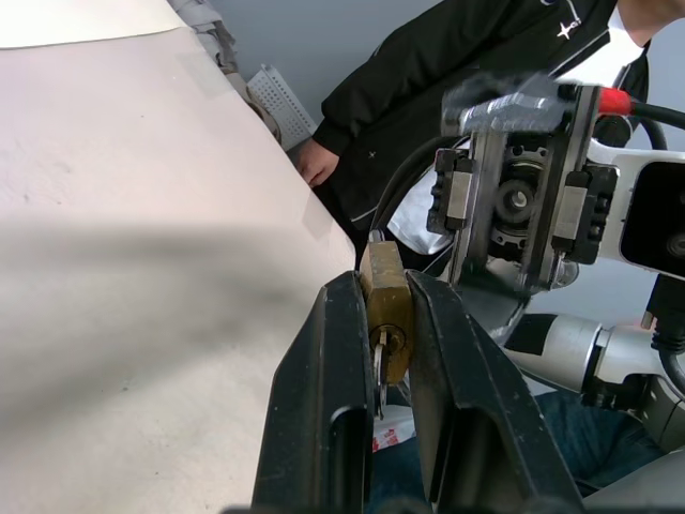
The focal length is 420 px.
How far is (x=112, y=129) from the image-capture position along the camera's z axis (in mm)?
311

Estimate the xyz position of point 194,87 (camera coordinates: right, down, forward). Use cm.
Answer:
(-17.1, -19.7, 48.0)

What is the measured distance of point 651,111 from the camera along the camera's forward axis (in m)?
0.17

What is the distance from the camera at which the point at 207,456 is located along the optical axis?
0.771 feet

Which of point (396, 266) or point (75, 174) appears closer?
point (396, 266)

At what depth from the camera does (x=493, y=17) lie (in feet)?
2.30

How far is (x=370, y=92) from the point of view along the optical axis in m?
0.78

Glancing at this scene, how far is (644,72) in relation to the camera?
0.85 meters

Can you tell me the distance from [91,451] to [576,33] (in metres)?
0.86

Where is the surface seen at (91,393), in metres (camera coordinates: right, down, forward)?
(-0.118, 0.063, 0.195)

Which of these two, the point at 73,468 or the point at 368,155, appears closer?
the point at 73,468

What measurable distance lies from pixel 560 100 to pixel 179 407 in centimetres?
23.6

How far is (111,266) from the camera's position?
24.3 cm

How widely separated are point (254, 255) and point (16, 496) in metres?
0.26

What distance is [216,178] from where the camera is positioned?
1.340ft

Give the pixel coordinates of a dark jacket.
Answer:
(428, 96)

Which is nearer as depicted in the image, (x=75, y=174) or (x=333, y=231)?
(x=75, y=174)

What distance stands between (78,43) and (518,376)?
0.41 meters
